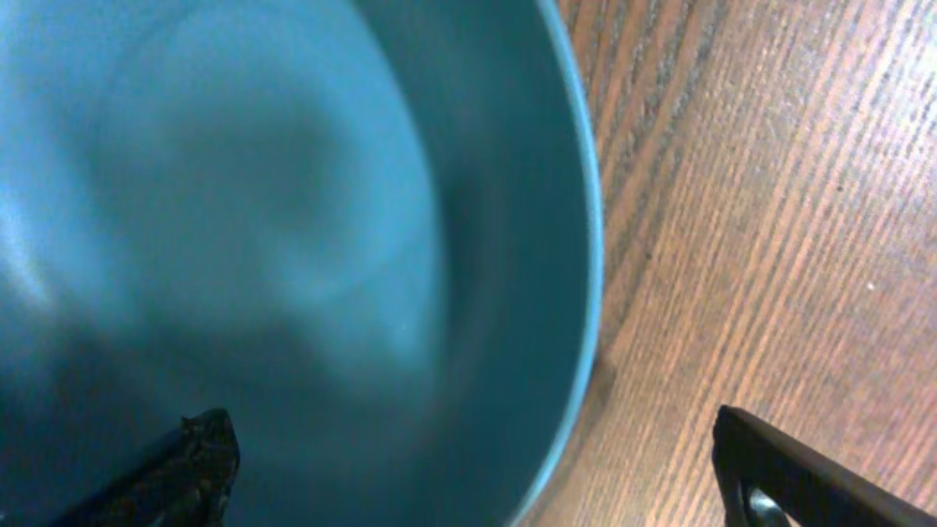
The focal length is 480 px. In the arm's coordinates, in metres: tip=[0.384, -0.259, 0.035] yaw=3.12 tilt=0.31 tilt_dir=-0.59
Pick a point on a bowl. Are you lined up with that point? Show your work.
Bowl: at (300, 218)
Going straight down, the gripper lands at: (503, 346)
Error right in the picture: about -0.061 m
Error up in the picture: about 0.034 m
Picture right, in the arm's axes = (cos(yaw), sin(yaw)) = (cos(3.12), sin(3.12)) = (-1.000, 0.022)
Picture up, in the arm's axes = (-sin(yaw), cos(yaw)) = (-0.022, -1.000)
Move = error right * picture right + error up * picture up = -0.061 * (-1.000, 0.022) + 0.034 * (-0.022, -1.000) = (0.060, -0.035) m
Target = tip + move = (0.384, -0.259) + (0.060, -0.035) = (0.444, -0.294) m
Distance to move = sqrt(0.060^2 + (-0.035)^2) = 0.069 m
Lined up (within 0.02 m)? 0.069 >= 0.02, so no
